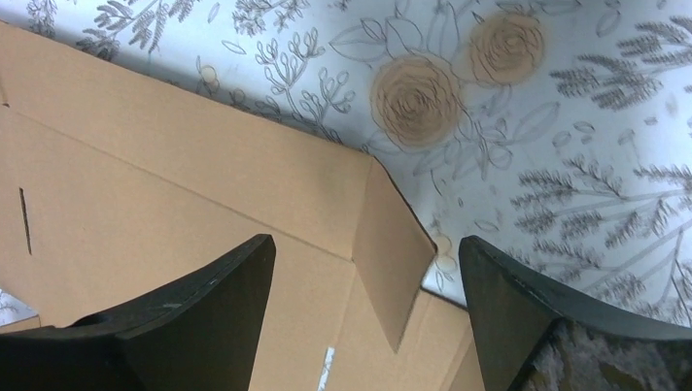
Of the cardboard @ (148, 208) and the surface at (508, 26), which has the smaller depth? -> surface at (508, 26)
Need the farther of the surface at (7, 215) and the surface at (414, 131) from the camera. -> surface at (7, 215)
From where the camera is, is the surface at (533, 312) the more distant one compared to the surface at (182, 229)? Reply YES or NO. -> NO
Could you estimate how far the surface at (110, 189) is from the camera, in m? Digits only. -> 0.276
What's the camera depth reading for the surface at (482, 28), in m? Digits only. -> 0.155
